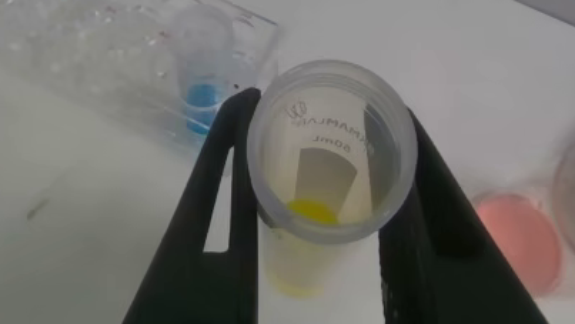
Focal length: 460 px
> What's the range from the camera to the point at (x=527, y=211)?
[a] 1298 millimeters
[b] 2565 millimeters
[c] 332 millimeters
[d] 657 millimeters
[c] 332 millimeters
> Depth estimate for the point at (x=491, y=123), please.
[a] 112 millimeters
[b] 63 millimeters
[c] 356 millimeters
[d] 200 millimeters
[c] 356 millimeters
> Distance between the point at (x=3, y=132) and the point at (x=491, y=123) please
[a] 625 millimeters
[b] 199 millimeters
[c] 353 millimeters
[c] 353 millimeters
> From where the camera stands, is the point at (x=354, y=14) or the point at (x=7, y=229) closer?
[a] the point at (x=7, y=229)
[b] the point at (x=354, y=14)
[a] the point at (x=7, y=229)
> Tell me how far into the scene the point at (x=517, y=90) sits, measured from the camera.
[a] 220 millimeters
[b] 369 millimeters
[b] 369 millimeters
> distance from camera to the point at (x=300, y=29)?
[a] 364 millimeters
[b] 194 millimeters
[a] 364 millimeters
> Distance, the point at (x=7, y=229) to the point at (x=300, y=29)?
[a] 121 millimeters
[b] 250 millimeters
[b] 250 millimeters
> What is the depth value of the point at (x=3, y=132)?
[a] 307 millimeters
[b] 1047 millimeters
[c] 567 millimeters
[d] 167 millimeters
[a] 307 millimeters
